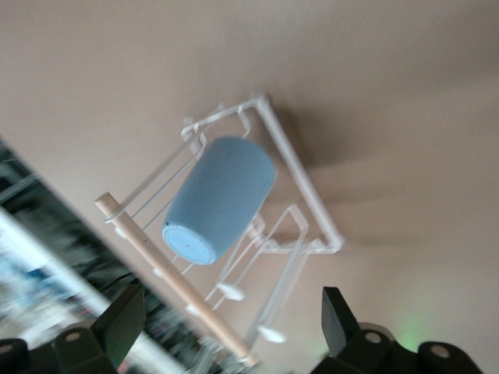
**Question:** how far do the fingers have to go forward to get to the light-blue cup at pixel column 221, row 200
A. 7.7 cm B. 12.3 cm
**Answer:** A

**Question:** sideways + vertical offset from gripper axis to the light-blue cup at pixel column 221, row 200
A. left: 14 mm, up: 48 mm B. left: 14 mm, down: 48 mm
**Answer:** A

